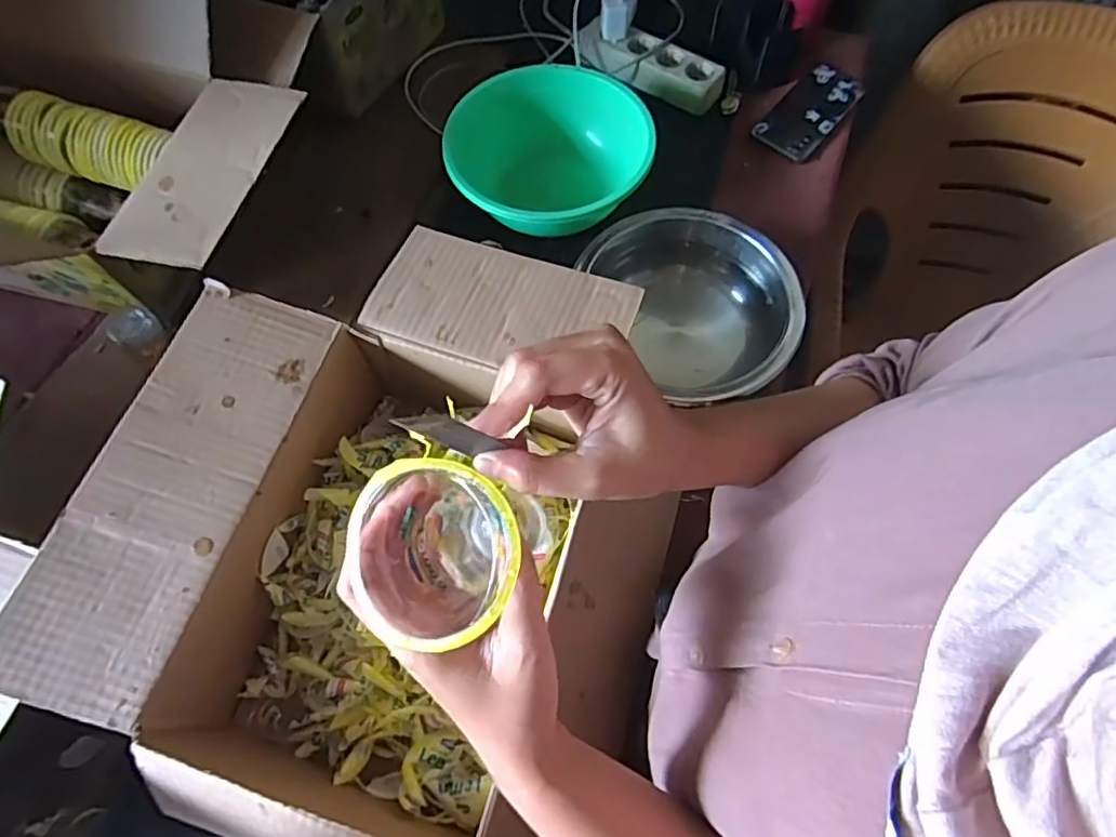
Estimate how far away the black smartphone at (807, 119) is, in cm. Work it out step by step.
Edges: (847, 74), (774, 151)
Physical size parallel to the image plane ~ 13.9 cm
Apparent size = sqrt((847 - 774)**2 + (151 - 74)**2) = 106 px
Focal length ~ 630 px
Distance from the camera = focal length * physical size / apparent size = 630 * 13.9 / 106 = 82.6 cm
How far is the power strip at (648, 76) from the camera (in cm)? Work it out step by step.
Edges: (579, 34), (720, 95)
Physical size parallel to the image plane ~ 20.5 cm
Apparent size = sqrt((720 - 579)**2 + (95 - 34)**2) = 154 px
Distance from the camera = focal length * physical size / apparent size = 630 * 20.5 / 154 = 83.9 cm
